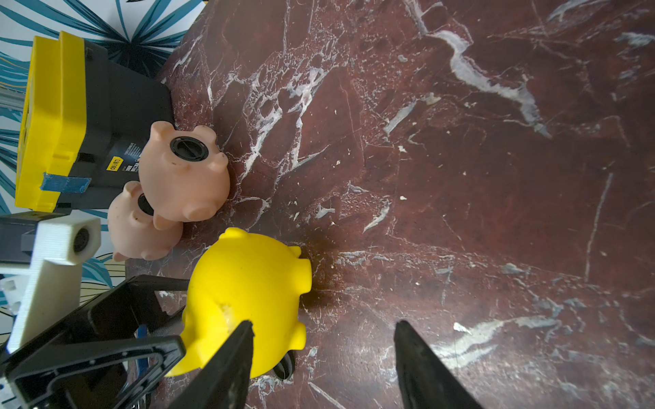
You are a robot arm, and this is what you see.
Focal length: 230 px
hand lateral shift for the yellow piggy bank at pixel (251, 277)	left: 6 cm
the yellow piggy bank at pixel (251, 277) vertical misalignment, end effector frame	down: 4 cm
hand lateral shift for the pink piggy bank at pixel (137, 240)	left: 29 cm
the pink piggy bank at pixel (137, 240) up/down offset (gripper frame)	down: 12 cm
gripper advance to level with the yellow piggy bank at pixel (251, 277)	7 cm
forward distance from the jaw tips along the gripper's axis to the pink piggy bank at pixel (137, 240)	23 cm
